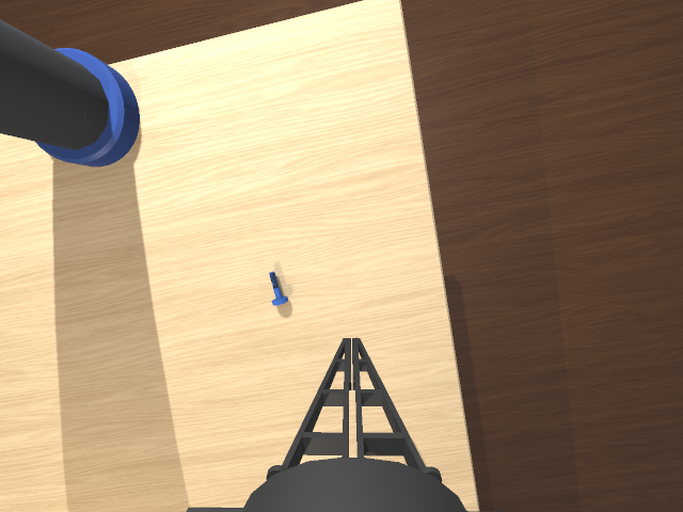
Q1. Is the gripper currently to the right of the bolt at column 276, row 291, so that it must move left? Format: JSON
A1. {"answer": true}

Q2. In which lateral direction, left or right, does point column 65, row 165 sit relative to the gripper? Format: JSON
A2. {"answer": "left"}

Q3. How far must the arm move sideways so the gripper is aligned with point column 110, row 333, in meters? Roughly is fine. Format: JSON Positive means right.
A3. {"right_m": -0.24}

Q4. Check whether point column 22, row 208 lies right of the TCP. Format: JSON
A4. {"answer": false}

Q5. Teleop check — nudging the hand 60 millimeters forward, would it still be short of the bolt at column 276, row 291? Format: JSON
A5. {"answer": true}

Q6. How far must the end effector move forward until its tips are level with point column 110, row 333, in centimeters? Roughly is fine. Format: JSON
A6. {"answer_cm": 11}

